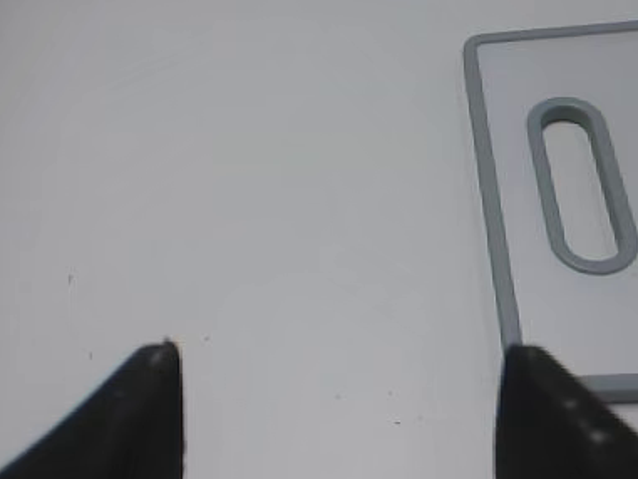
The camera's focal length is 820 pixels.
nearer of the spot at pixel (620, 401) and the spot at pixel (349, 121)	the spot at pixel (620, 401)
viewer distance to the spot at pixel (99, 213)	44.5 centimeters
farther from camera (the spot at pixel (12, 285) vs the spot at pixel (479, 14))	the spot at pixel (479, 14)
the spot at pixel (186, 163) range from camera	45.8 centimeters
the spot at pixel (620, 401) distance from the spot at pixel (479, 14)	25.7 centimeters
